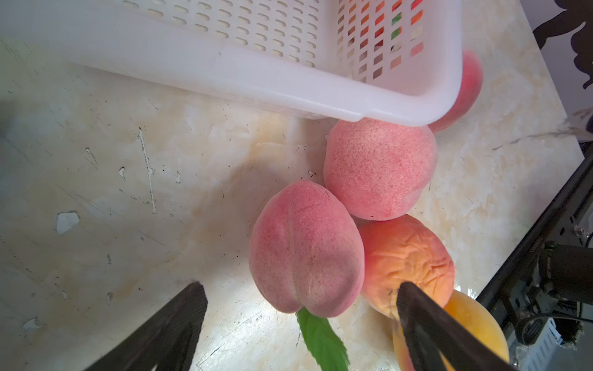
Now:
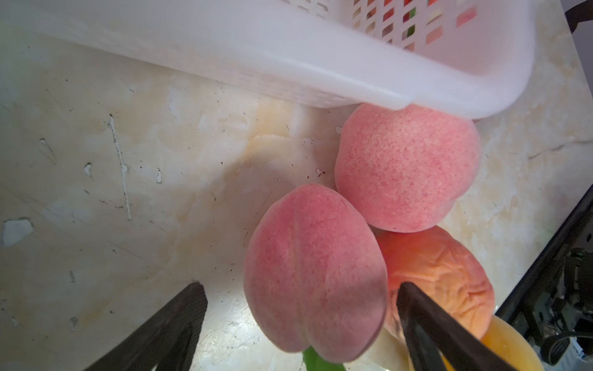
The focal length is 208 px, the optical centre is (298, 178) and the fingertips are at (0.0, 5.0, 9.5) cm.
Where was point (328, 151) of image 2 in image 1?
[319, 155]
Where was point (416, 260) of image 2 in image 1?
[390, 242]
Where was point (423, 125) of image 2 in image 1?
[387, 132]
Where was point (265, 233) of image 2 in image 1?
[266, 218]
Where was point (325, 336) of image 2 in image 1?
[312, 293]
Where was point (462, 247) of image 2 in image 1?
[429, 231]
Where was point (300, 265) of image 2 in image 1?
[293, 240]
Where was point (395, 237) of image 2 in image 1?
[375, 226]
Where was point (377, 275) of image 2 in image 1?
[352, 247]
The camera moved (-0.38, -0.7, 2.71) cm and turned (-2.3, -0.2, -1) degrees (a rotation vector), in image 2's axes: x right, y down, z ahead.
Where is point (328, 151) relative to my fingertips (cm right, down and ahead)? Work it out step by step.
Same point in image 1: (319, 155)
Lens distortion: small
Corrected for the turn = (319, 155) rotated by (2.3, 0.2, 1) degrees = (320, 147)
Disparity in x = 320 - 328 = -8 px, too small to triangulate
Depth by eye ≈ 16.6 cm
Right of the camera ≈ 2.4 cm
Down from the camera ≈ -2.0 cm
From the fingertips = (right, down, depth) - fingertips = (2.4, -2.0, 16.6) - (0.0, 5.0, 9.5) = (2.4, -7.0, 7.1) cm
Between the fingers? no
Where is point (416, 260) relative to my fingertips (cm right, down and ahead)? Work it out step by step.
Same point in image 1: (390, 242)
Lens distortion: small
Corrected for the turn = (390, 242) rotated by (2.3, 0.2, 1) degrees = (389, 235)
Disparity in x = 389 - 416 = -27 px
Pixels from centre = 389 - 298 = 91 px
Depth = (focal length × move right - pixels from centre × move ahead) / disparity = (208 × (-0.38) - 91 × 2.71) / (-27) = (-79.04 - 246.61) / (-27) = -325.65 / (-27) = 12.1 cm
Right of the camera ≈ 6.9 cm
Down from the camera ≈ 4.5 cm
From the fingertips = (right, down, depth) - fingertips = (6.9, 4.5, 12.1) - (0.0, 5.0, 9.5) = (6.9, -0.5, 2.6) cm
Between the fingers? no
